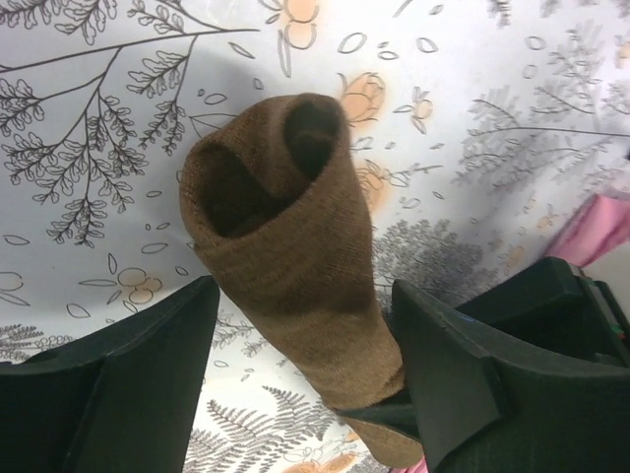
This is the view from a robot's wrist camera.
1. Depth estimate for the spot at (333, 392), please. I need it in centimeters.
Somewhere near 17.8 cm.
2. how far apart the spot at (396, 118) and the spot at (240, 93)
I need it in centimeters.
6.2 cm or so.
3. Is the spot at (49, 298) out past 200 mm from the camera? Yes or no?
no
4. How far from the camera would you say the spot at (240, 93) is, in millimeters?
I'd estimate 120 mm.
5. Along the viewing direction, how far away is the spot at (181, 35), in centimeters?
Estimated at 10.5 cm.
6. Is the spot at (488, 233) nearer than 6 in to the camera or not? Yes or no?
no
